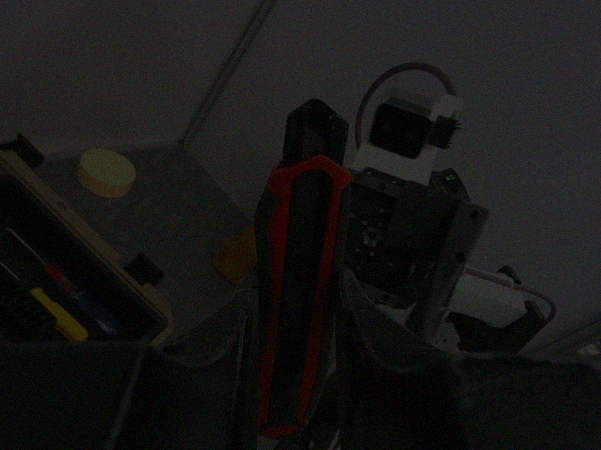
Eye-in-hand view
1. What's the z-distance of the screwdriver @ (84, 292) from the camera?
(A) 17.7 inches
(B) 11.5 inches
(A) 17.7 inches
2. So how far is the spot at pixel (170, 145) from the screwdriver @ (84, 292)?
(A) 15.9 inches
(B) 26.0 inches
(B) 26.0 inches
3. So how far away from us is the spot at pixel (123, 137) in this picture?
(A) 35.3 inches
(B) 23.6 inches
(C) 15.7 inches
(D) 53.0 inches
(A) 35.3 inches
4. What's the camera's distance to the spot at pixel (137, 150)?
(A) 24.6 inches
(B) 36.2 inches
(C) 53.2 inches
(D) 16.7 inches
(B) 36.2 inches
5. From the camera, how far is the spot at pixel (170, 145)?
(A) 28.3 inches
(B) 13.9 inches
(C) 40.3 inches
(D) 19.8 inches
(C) 40.3 inches
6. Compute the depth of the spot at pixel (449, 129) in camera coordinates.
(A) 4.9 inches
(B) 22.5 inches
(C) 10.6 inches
(C) 10.6 inches
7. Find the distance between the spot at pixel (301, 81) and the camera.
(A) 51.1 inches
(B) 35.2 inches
(B) 35.2 inches
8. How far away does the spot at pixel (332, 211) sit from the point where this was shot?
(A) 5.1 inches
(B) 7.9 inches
(A) 5.1 inches
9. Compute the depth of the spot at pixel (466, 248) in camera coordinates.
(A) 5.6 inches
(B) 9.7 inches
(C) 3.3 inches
(B) 9.7 inches
